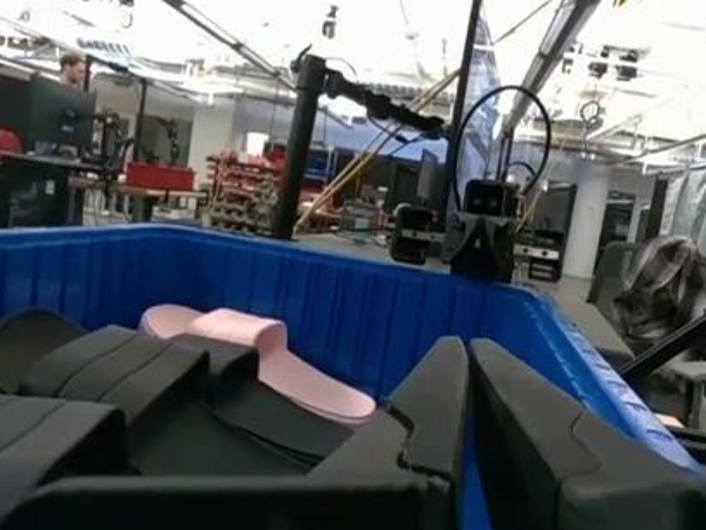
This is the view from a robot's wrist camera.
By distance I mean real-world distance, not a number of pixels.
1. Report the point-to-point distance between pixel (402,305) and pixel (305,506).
560 millimetres.
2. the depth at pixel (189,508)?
36 millimetres.
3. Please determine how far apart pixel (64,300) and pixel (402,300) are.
310 millimetres.
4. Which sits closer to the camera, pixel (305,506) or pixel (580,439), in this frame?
Pixel (305,506).
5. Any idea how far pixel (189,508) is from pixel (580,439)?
46 millimetres.
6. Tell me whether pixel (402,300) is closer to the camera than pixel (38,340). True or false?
False.
